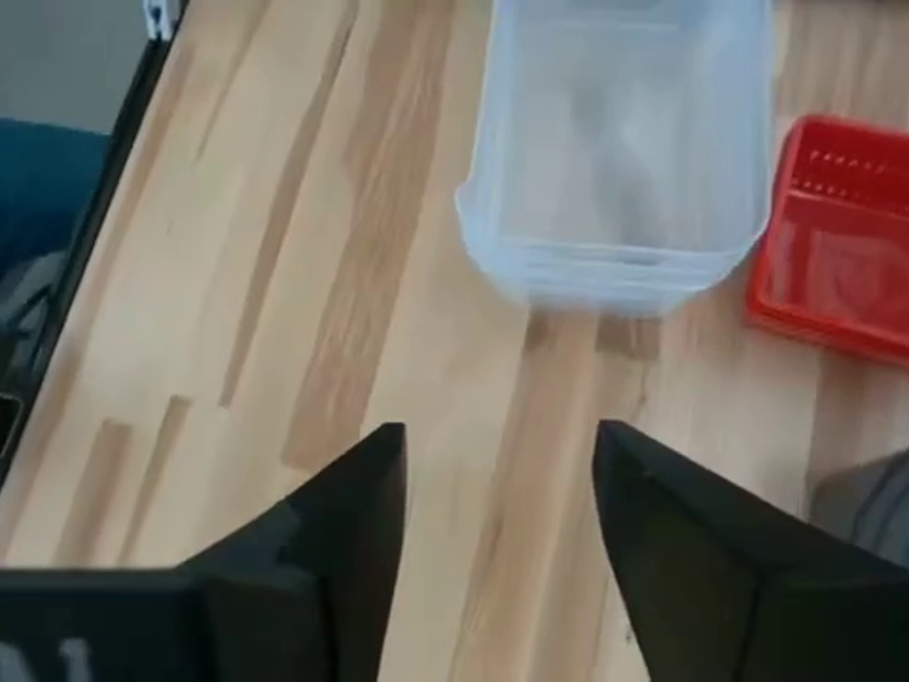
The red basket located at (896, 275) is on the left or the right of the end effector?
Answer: right
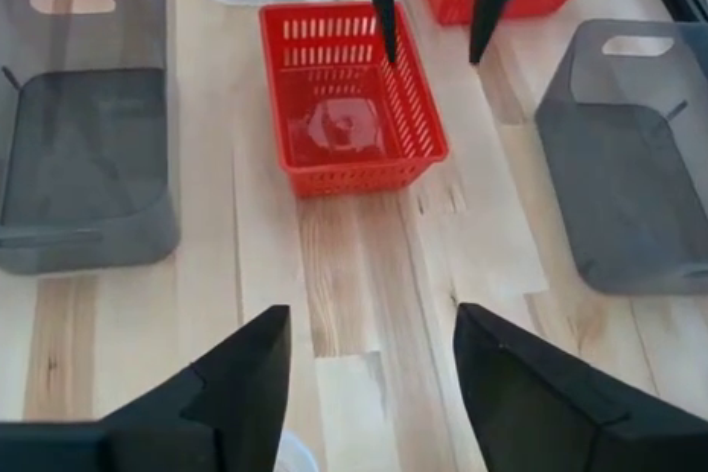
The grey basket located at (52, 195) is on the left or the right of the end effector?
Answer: left
